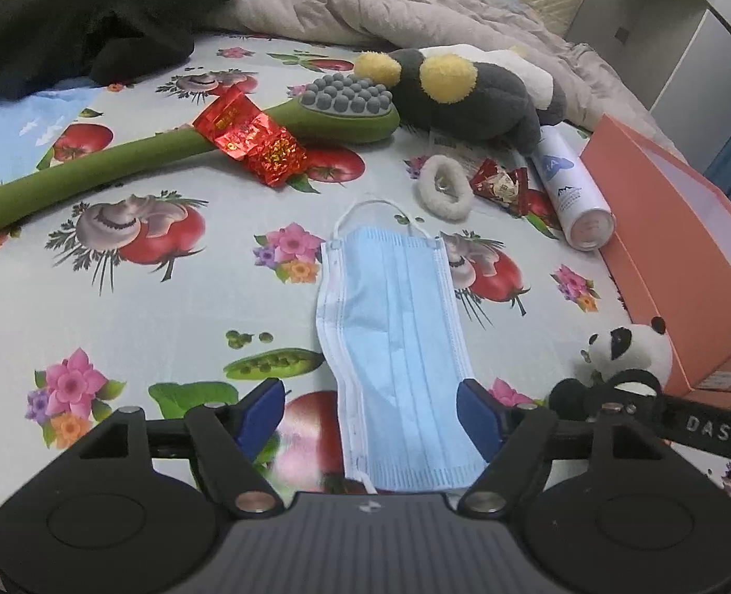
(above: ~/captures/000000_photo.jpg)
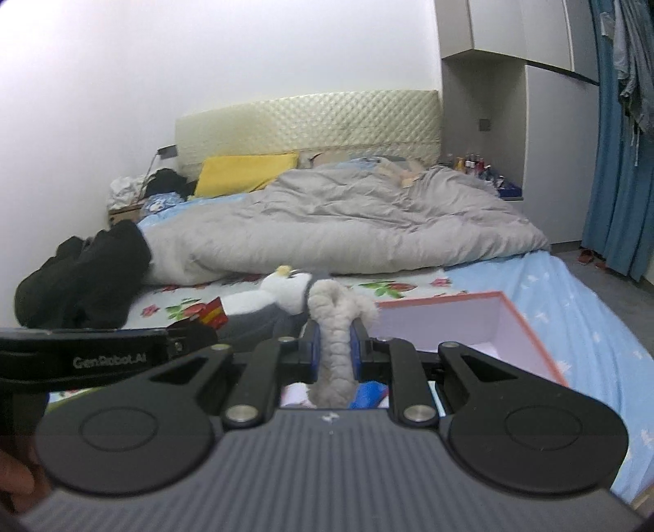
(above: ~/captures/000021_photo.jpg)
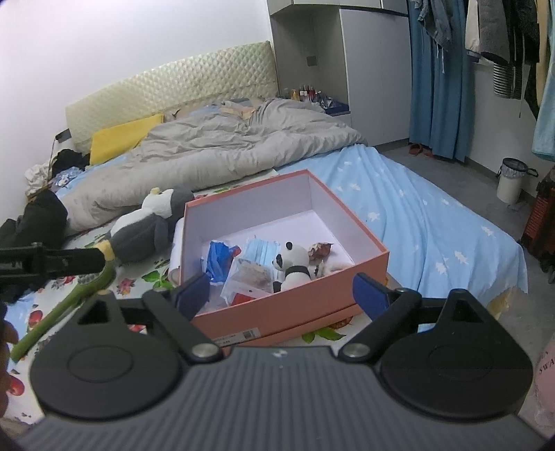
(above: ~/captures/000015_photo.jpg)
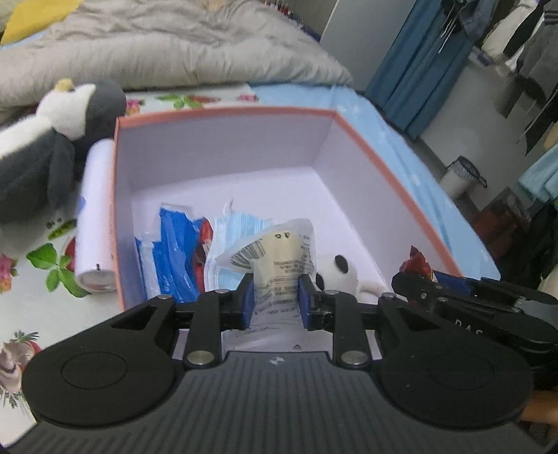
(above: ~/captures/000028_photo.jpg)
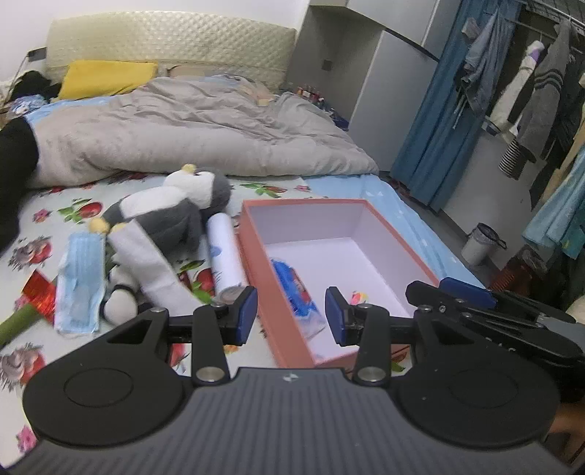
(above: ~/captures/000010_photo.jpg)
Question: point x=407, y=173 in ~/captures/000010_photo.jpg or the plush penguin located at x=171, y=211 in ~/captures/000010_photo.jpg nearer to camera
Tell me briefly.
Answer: The plush penguin located at x=171, y=211 in ~/captures/000010_photo.jpg, it seems.

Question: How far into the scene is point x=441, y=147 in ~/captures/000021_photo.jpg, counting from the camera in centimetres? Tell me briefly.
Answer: Its depth is about 187.3 centimetres.

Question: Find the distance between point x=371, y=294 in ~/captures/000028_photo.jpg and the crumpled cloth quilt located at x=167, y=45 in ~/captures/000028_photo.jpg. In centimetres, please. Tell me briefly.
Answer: Somewhere around 58.9 centimetres.

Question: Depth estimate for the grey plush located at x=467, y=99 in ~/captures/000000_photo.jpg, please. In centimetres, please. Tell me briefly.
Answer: Around 33.0 centimetres.

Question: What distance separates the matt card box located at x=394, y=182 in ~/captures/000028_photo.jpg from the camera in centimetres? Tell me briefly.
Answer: Looks like 29.4 centimetres.

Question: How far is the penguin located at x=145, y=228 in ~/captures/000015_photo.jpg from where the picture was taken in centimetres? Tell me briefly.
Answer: Depth: 55.3 centimetres.

